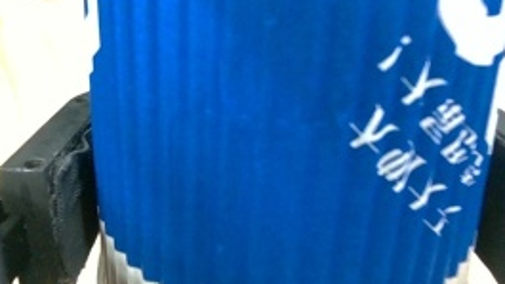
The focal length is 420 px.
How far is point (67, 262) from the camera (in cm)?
6.9
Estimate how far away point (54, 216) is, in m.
0.065
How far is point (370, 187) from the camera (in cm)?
5.1
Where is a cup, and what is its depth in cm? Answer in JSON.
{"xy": [282, 75], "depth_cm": 4.6}
